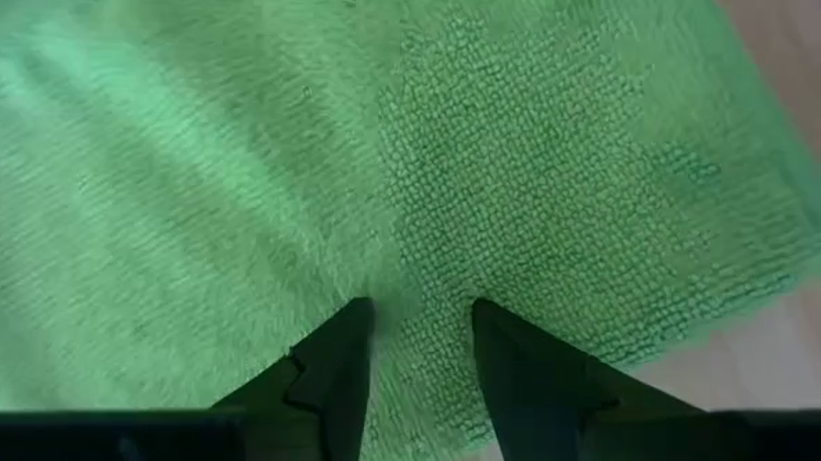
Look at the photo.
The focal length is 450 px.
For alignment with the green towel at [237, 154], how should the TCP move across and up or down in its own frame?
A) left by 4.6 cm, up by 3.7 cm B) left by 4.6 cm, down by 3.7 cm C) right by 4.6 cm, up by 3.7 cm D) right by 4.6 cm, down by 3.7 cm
A) left by 4.6 cm, up by 3.7 cm
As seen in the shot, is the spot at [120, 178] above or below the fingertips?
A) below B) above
B) above
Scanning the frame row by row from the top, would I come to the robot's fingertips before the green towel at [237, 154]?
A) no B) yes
A) no
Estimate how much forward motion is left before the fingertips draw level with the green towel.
1.4 cm.
